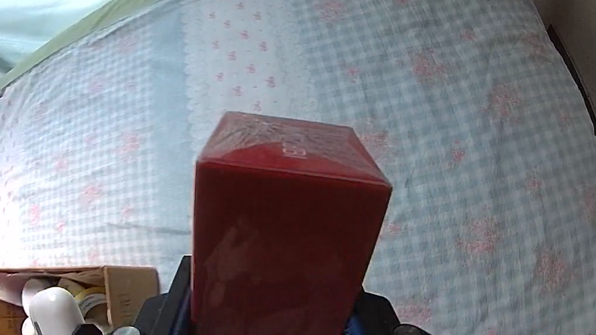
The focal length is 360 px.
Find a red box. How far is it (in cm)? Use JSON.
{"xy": [280, 267], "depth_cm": 8.2}
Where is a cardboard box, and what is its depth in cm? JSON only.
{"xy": [131, 285], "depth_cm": 40.7}
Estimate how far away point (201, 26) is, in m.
0.541
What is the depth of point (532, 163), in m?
0.324
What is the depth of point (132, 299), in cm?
40.1
